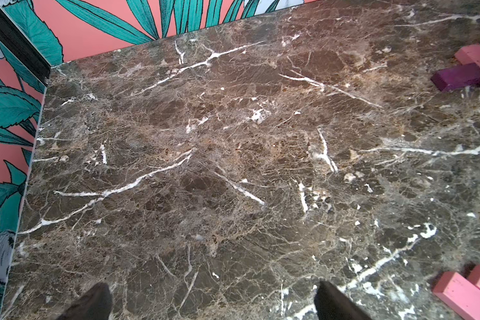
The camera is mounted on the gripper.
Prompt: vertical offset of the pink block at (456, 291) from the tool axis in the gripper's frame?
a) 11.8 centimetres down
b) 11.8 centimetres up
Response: a

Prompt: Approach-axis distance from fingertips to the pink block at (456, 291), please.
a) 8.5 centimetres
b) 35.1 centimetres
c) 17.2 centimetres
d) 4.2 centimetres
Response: a

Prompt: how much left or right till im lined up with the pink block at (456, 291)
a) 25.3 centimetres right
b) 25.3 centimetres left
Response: a

